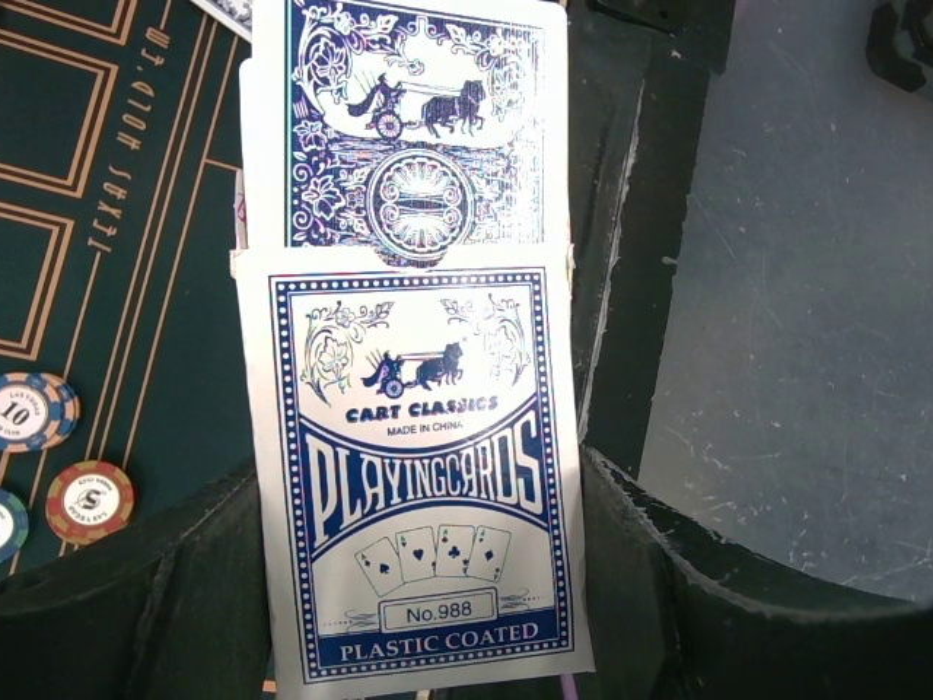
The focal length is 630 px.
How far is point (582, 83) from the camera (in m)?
0.424
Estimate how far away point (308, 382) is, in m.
0.115
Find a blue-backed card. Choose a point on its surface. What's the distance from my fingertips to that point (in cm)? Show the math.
Where the fingertips would meet: at (433, 458), depth ≈ 14.8 cm
Blue-backed card: at (404, 98), depth ≈ 12.1 cm
Forward = object depth - fingertip depth = 12.1 - 14.8 = -2.7 cm
Right of the fingertips ≈ -0.4 cm
Down from the fingertips ≈ -7.4 cm
Straight-line distance = √(forward² + right² + down²) = √((-2.7)² + (-0.4)² + (-7.4)²) = 7.9 cm
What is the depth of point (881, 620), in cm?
4.3
